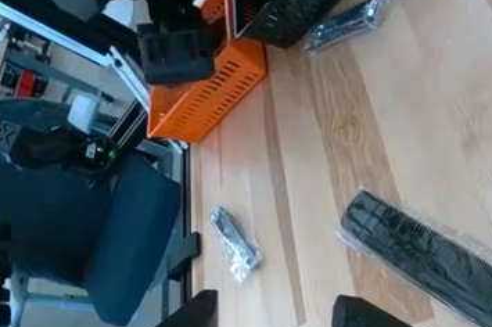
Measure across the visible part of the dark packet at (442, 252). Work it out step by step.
True size ~ 3.6 cm
Opposite edges: (425, 290), (453, 230)
Apparent size = sqrt((453 - 425)**2 + (290 - 230)**2) = 66 px
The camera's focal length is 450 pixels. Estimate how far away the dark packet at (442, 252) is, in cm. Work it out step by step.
Distance from the camera = focal length * true size / apparent size = 450 * 3.6 / 66 = 24.5 cm
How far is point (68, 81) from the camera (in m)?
3.661
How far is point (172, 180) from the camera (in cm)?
135.5
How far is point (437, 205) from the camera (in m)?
0.252
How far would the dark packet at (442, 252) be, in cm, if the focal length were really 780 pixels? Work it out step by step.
Distance from the camera = focal length * true size / apparent size = 780 * 3.6 / 66 = 42.5 cm
